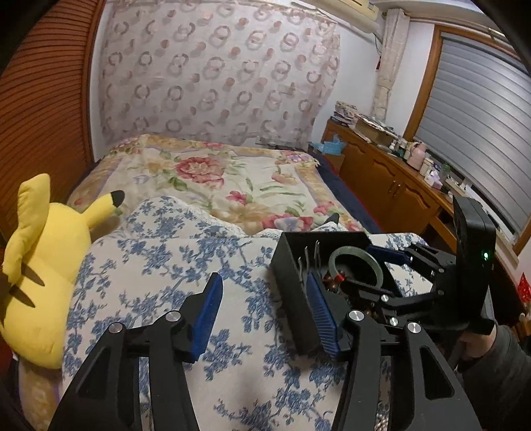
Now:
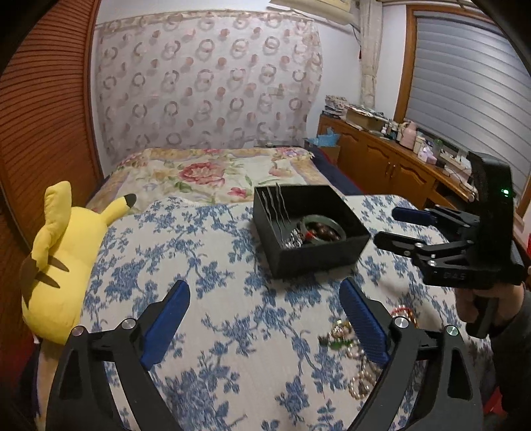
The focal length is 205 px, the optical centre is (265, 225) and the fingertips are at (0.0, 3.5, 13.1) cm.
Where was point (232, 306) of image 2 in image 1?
[250, 390]
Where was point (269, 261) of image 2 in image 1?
[293, 330]
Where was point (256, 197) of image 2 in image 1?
[280, 239]
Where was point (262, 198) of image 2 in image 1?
[291, 245]
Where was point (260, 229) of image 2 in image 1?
[282, 283]
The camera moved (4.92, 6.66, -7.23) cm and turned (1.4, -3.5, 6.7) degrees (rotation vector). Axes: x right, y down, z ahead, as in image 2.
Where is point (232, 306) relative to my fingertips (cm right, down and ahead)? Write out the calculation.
Match in image 1: (250, 390)
Lens distortion: too large to triangulate
Estimated depth: about 21.1 cm
Right of the camera: about -3.6 cm
Down from the camera: about 8.9 cm
From the fingertips = (right, down, depth) - fingertips = (-3.6, 8.9, 21.1) - (0.0, 3.5, 13.1) = (-3.6, 5.4, 8.0) cm
If I closed now, would that point be between the fingertips? no
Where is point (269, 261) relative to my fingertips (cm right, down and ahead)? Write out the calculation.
Match in image 1: (293, 330)
Lens distortion: too large to triangulate
Estimated depth: about 25.5 cm
Right of the camera = (x - centre x) * depth / focal length = (269 - 265) * 25.5 / 205 = 0.5 cm
Down from the camera = (y - centre y) * depth / focal length = (261 - 225) * 25.5 / 205 = 4.5 cm
From the fingertips = (right, down, depth) - fingertips = (0.5, 4.5, 25.5) - (0.0, 3.5, 13.1) = (0.5, 1.0, 12.4) cm
If I closed now, would that point be between the fingertips? no
